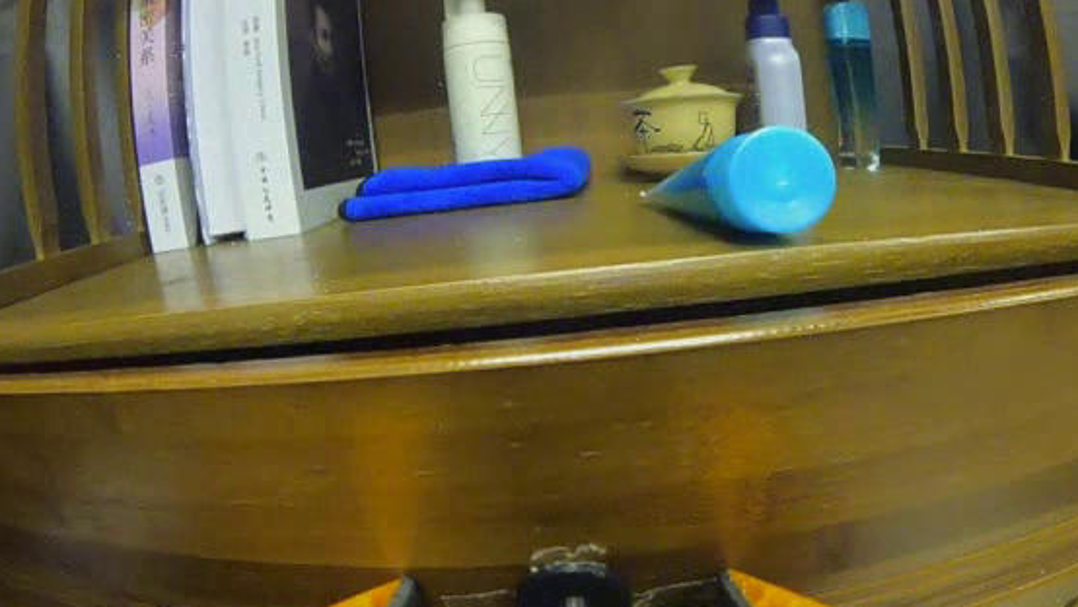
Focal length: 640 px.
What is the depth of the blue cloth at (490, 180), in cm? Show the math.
Physical span ≈ 13.8 cm
Edges: (347, 199), (590, 168)
Apparent span = √((590 - 347)² + (199 - 168)²) = 245 px
Depth = focal length · physical span / apparent span = 640 · 13.8 / 245 = 36.0 cm
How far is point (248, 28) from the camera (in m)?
0.285
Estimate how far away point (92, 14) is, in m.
0.258
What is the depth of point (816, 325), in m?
0.127
